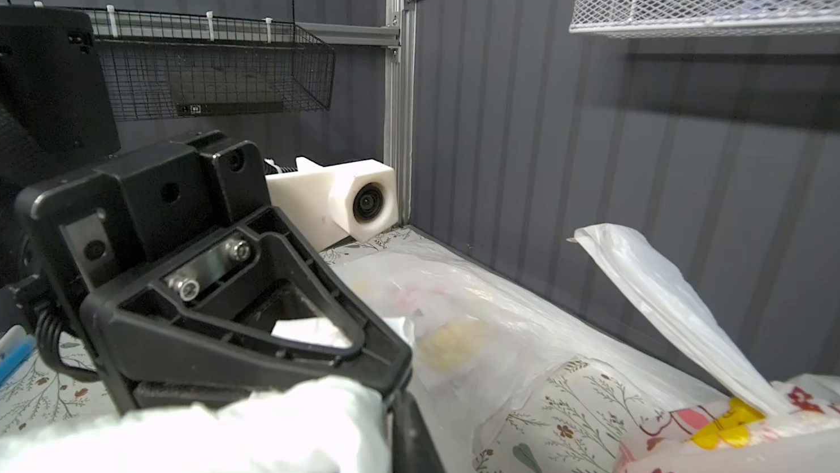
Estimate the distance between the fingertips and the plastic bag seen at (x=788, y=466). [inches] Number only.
9.3
